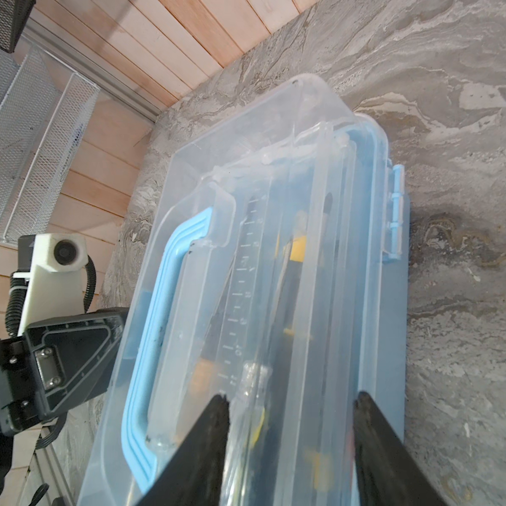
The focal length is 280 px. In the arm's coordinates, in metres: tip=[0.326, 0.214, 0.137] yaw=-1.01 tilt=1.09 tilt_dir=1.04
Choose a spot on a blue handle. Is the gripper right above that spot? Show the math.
Blue handle: at (140, 388)
Going straight down, the gripper lands at: (403, 399)
Error right in the image ≈ -0.123 m
Error up in the image ≈ 0.007 m
Image right, in the arm's axes = (cos(yaw), sin(yaw)) = (cos(-1.01), sin(-1.01)) = (0.532, -0.847)
Image up, in the arm's axes = (-sin(yaw), cos(yaw)) = (0.847, 0.532)
Move = error right × image right + error up × image up = -0.123 × (0.532, -0.847) + 0.007 × (0.847, 0.532) = (-0.060, 0.108) m
Goal = tip + move = (0.326, 0.214) + (-0.060, 0.108) = (0.266, 0.322) m
Length of the move = √((-0.060)² + 0.108²) = 0.124 m
Lined up (within 0.02 m)? 0.124 ≥ 0.02, so no
